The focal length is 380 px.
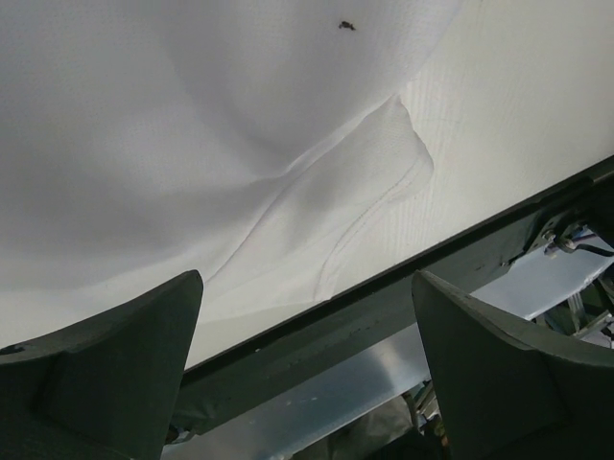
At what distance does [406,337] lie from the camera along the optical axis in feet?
1.60

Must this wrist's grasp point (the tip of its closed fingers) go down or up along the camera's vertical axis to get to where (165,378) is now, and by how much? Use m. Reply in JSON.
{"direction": "down", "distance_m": 0.026}

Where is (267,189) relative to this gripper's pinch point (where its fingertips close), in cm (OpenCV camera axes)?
(-1.9, -4.0, 3.1)

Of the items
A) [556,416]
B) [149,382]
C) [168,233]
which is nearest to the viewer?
[556,416]

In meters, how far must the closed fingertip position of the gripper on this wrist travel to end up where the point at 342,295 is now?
0.17

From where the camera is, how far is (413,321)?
0.45 m

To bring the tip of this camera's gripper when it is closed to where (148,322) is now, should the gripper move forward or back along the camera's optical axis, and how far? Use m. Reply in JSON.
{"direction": "back", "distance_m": 0.049}

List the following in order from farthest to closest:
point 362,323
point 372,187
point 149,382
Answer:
point 362,323 > point 372,187 > point 149,382

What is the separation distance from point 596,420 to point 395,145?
0.16m

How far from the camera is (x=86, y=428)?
0.07 metres

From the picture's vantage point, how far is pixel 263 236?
0.674 ft

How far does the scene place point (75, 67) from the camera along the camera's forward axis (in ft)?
0.36

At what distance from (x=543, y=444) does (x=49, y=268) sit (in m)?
0.18

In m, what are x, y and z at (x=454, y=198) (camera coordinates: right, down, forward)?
(0.106, -0.027, 0.276)

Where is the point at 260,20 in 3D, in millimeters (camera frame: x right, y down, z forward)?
(-16, -71, 122)

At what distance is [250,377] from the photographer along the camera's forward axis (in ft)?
1.13

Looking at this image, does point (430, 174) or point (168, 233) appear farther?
point (430, 174)

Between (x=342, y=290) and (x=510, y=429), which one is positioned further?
(x=342, y=290)

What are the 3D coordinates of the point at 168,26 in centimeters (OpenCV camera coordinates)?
(-4.2, -6.3, 11.2)

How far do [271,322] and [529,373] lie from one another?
234 millimetres

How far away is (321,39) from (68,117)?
9.0 centimetres

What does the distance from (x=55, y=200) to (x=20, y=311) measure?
6.7cm

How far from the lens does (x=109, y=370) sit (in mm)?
82

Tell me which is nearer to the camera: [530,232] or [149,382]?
[149,382]

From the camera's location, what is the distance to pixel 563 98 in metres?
0.24

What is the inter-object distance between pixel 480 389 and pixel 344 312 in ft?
0.81

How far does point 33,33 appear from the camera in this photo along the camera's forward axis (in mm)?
99
